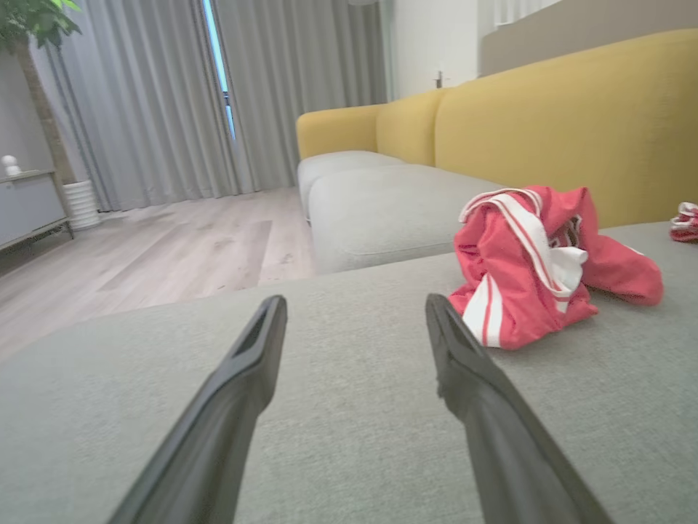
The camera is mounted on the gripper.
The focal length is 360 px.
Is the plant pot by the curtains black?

No, it's white.

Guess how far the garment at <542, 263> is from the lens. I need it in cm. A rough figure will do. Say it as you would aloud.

Twenty-seven centimetres

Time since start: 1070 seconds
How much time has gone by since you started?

1070 seconds have gone by since I started.

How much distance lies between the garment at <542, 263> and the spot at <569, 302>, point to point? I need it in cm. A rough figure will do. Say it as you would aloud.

Four centimetres

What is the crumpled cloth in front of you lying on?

It is lying on the grey fabric seat of a sofa.

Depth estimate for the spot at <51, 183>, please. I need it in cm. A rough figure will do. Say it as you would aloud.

Two hundred thirty-four centimetres

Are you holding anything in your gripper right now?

No, my gripper is open and empty.

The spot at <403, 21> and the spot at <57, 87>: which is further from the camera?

The spot at <57, 87>

